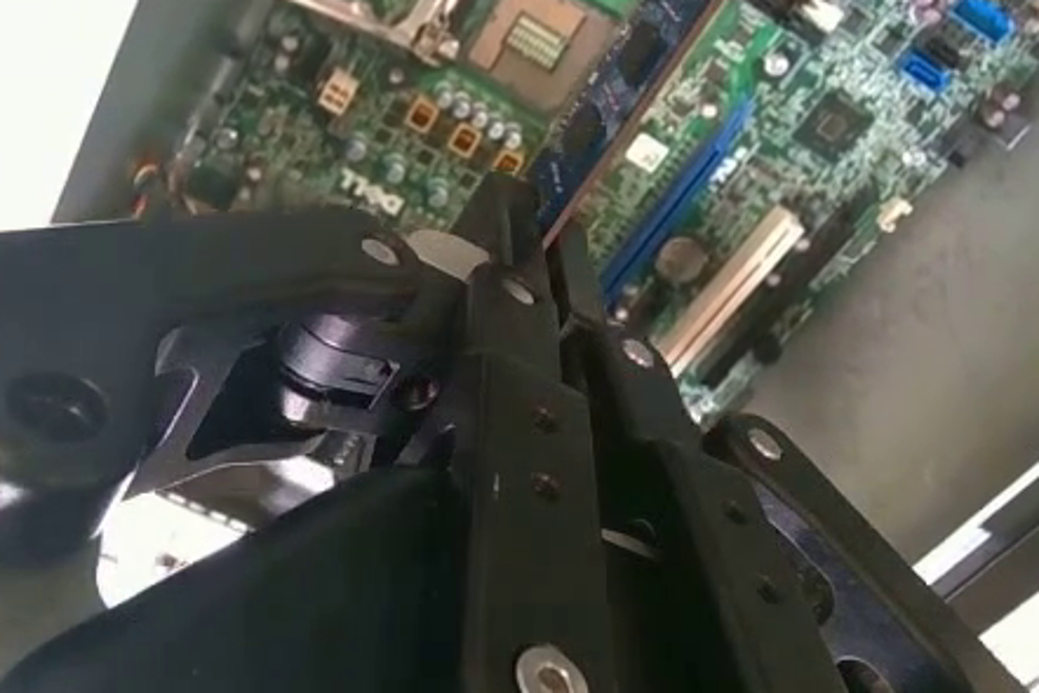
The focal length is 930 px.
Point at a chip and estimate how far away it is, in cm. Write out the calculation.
Position in the image: (835, 123)
Opposite edges: (816, 154), (850, 103)
Span in pixels = √((850 - 816)² + (154 - 103)²) = 61 px
Physical span ≈ 2.2 cm
Distance from the camera = focal length · physical span / span in pixels = 930 · 2.2 / 61 = 33.5 cm
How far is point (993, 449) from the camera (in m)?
0.276
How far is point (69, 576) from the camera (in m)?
0.069
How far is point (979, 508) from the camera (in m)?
0.259
